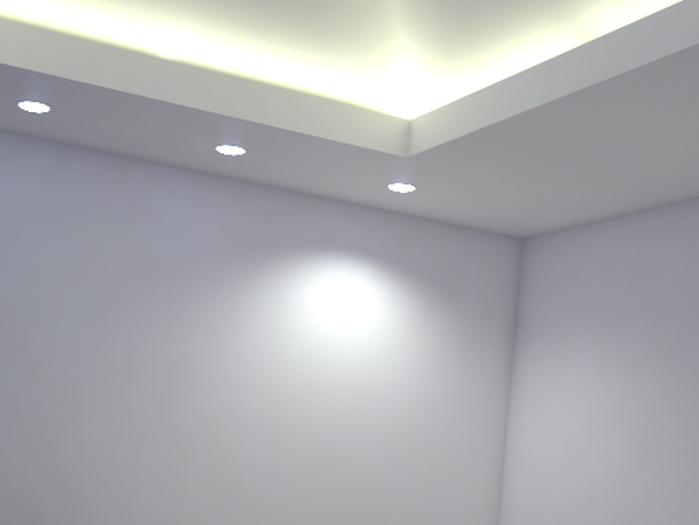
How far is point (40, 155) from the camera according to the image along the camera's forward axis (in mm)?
5238

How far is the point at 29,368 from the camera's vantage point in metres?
5.09

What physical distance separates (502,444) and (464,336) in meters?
0.57

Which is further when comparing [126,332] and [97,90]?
[126,332]

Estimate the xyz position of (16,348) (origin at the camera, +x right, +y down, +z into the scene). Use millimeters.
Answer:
(-1363, 345, 5075)

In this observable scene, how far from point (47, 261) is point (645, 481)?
2662mm

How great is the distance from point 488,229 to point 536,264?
29 centimetres

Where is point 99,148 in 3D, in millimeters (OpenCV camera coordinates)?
(-1048, -476, 5326)

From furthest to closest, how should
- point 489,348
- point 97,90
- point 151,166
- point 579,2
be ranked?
1. point 489,348
2. point 151,166
3. point 97,90
4. point 579,2

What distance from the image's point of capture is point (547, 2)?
14.3 ft

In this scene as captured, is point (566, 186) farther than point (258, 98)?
Yes

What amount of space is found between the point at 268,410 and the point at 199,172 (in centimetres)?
109

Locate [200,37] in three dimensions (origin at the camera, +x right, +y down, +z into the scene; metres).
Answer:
(-0.55, -0.82, 4.77)

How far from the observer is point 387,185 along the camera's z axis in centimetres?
554

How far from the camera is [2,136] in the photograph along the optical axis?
5.17 meters

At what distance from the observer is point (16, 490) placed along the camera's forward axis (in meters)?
4.99

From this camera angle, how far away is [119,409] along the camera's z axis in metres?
5.25

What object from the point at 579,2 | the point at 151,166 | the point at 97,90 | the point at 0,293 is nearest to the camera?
the point at 579,2

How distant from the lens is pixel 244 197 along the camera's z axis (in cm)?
566

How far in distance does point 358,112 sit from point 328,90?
17cm

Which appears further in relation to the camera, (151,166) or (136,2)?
(151,166)

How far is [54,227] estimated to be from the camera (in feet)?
17.1

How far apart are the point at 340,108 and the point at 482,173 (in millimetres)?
676
